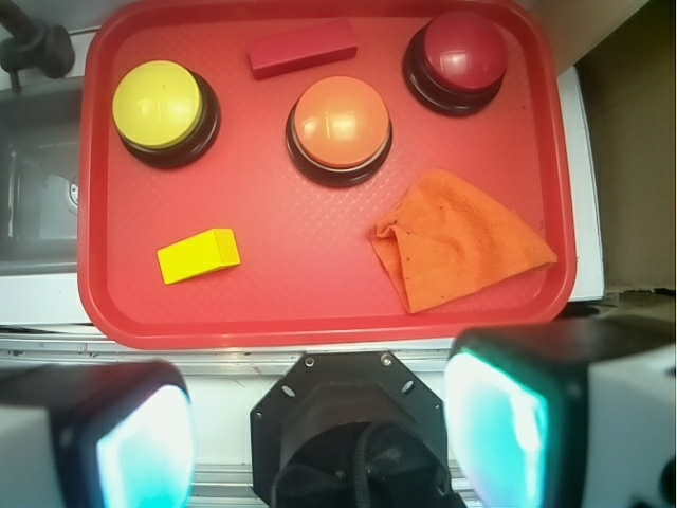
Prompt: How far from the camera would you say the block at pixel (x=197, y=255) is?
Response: 269 mm

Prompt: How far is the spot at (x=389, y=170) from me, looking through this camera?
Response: 294 mm

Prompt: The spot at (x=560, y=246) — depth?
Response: 284 mm

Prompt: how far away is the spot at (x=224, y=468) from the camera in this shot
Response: 282 mm

